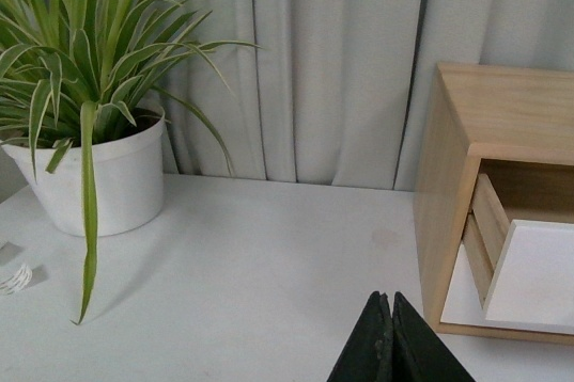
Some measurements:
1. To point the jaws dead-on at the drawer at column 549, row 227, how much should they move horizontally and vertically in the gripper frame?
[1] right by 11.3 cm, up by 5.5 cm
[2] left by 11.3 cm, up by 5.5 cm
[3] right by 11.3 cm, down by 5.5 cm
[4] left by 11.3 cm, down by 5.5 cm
[3]
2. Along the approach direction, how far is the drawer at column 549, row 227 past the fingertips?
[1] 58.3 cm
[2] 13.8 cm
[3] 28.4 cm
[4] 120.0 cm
[2]
